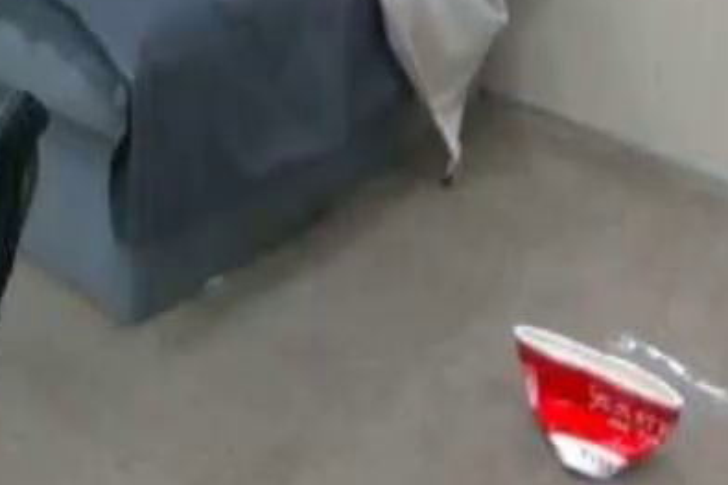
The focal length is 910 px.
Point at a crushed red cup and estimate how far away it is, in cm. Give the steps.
Position in the image: (605, 410)
Edge pixels: (527, 388), (666, 442)
Size in pixels = √((666 - 527)² + (442 - 388)²) = 149 px
Real size ≈ 12.8 cm
Distance = focal length · real size / size in pixels = 910 · 12.8 / 149 = 78.2 cm
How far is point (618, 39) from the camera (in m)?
1.339
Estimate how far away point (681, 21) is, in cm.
127.8
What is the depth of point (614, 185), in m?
1.274
